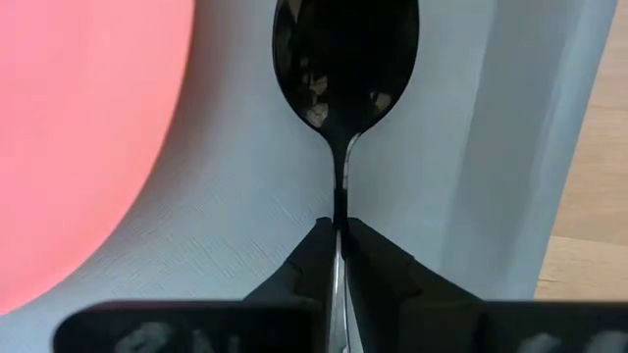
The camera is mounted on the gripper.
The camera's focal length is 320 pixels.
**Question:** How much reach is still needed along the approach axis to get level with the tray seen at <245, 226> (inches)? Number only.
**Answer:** 0.2

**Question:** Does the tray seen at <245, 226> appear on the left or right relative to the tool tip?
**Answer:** left

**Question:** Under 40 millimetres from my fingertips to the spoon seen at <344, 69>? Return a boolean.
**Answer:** False

